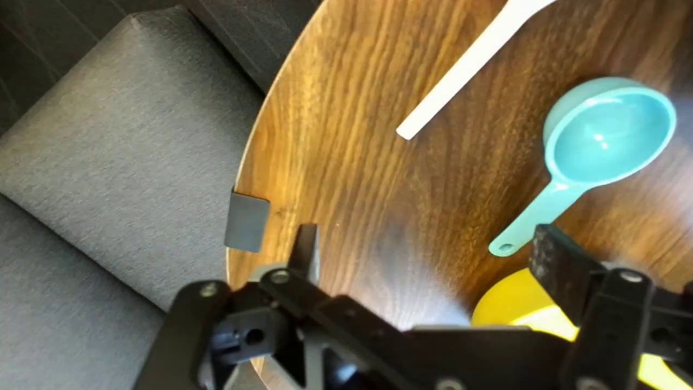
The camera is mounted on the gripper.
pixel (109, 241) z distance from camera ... 114.9cm
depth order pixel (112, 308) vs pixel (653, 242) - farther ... pixel (112, 308)
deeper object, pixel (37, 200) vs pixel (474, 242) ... pixel (37, 200)
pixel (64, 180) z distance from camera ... 105.1cm
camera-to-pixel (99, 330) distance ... 113.3cm
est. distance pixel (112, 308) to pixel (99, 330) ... 7.1cm
